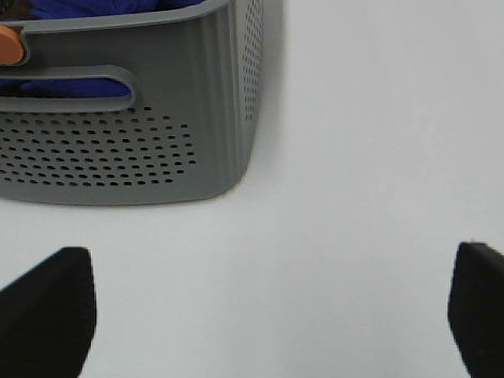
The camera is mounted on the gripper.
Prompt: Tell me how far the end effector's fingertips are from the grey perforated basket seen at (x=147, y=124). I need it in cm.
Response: 24.6 centimetres.

